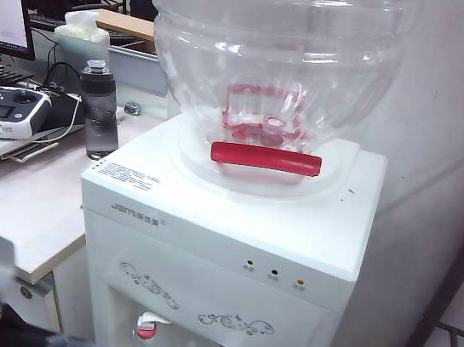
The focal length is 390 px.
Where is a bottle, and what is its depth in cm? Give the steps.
Position in the image: (99, 97)
Edges: (83, 110), (116, 107)
Size in the image = √((116 − 83)² + (110 − 107)²) = 33 px
Actual size ≈ 6.9 cm
Depth = focal length × actual size / size in the image = 390 × 6.9 / 33 = 81.5 cm
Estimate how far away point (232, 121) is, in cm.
36.8
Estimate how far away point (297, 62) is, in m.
0.32
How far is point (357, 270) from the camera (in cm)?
33.6
